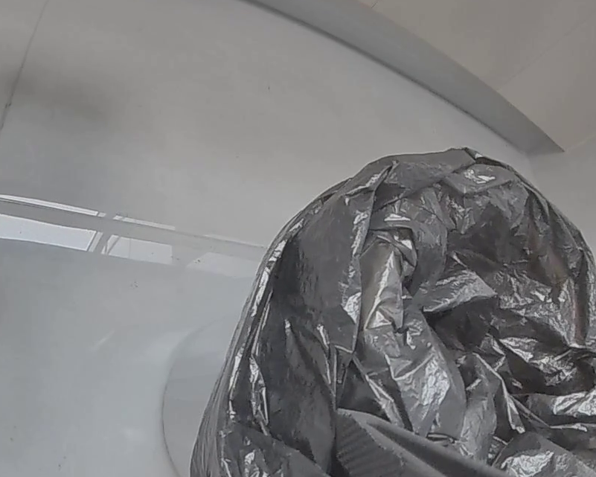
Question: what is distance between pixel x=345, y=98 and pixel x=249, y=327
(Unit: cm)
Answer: 59.6 cm

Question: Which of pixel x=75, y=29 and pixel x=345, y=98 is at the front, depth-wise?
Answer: pixel x=75, y=29

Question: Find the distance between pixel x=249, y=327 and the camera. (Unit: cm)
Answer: 11.6 cm

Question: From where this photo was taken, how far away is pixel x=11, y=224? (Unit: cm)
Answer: 26.6 cm

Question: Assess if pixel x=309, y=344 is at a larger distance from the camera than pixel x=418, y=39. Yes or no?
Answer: no

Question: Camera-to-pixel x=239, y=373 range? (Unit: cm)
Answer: 10.6 cm

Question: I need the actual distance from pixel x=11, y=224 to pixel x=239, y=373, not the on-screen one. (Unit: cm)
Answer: 28.0 cm

